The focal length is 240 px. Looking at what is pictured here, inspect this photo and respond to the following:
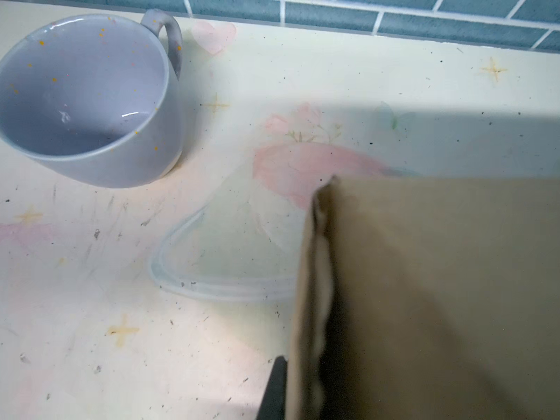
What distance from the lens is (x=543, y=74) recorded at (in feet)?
0.956

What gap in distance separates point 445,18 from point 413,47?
59mm

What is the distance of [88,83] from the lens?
22.5 cm

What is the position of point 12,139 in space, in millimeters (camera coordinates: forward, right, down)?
(166, -174, -43)

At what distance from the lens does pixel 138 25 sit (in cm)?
19.9

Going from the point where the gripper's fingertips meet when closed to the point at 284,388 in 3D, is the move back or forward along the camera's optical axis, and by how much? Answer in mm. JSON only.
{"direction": "back", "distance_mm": 20}

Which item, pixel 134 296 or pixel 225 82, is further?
pixel 225 82

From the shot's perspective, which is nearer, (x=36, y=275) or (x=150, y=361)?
(x=150, y=361)

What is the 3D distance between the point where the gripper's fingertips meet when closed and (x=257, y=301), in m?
0.115

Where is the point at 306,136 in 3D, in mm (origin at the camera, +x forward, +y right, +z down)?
(261, 29, -74)

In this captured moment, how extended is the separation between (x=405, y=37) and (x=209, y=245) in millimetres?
360

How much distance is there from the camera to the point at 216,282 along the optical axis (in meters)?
0.210

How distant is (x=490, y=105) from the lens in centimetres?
27.3

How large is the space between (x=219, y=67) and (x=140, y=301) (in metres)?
0.256

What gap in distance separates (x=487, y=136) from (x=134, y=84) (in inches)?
14.71

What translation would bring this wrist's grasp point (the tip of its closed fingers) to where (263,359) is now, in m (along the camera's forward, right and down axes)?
(0.096, -0.018, 0.059)

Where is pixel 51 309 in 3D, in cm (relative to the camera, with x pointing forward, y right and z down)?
(20.3, -19.2, 7.9)

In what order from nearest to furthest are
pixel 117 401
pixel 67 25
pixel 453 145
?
1. pixel 117 401
2. pixel 67 25
3. pixel 453 145

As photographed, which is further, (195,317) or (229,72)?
(229,72)

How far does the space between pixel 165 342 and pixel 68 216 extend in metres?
0.149

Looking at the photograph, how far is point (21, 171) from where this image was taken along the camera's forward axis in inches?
9.86

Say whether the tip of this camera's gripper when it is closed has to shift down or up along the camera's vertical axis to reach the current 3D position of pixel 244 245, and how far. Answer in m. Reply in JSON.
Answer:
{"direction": "up", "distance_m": 0.024}

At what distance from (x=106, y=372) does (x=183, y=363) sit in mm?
58

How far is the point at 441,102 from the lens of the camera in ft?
0.892

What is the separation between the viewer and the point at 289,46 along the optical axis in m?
0.310

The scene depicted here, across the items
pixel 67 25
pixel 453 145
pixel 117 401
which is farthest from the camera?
pixel 453 145

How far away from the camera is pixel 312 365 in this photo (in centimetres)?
12.8
